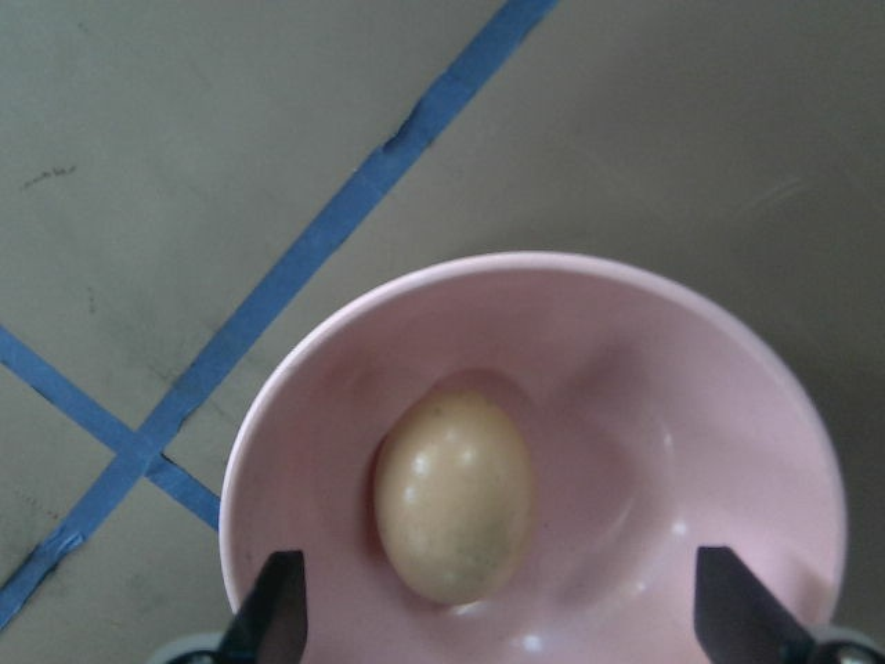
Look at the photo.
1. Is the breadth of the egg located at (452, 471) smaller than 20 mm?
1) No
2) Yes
1
